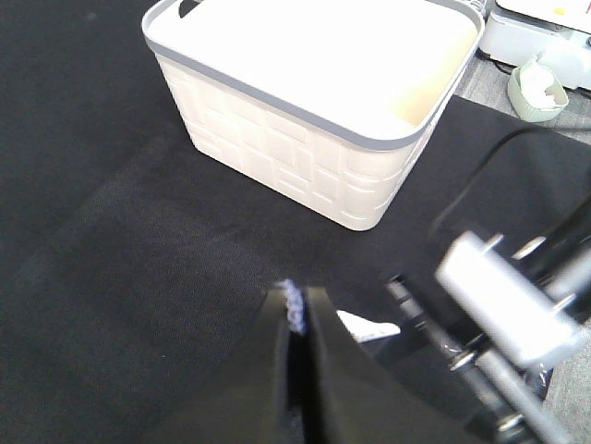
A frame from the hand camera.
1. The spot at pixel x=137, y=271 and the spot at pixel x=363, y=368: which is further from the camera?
The spot at pixel x=137, y=271 lies farther out.
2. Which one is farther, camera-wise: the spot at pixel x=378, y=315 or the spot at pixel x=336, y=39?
That would be the spot at pixel x=336, y=39.
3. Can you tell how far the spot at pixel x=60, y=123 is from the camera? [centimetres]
Around 72.6 cm.
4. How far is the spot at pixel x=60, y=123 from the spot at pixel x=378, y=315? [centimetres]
Roughly 56.6 cm.
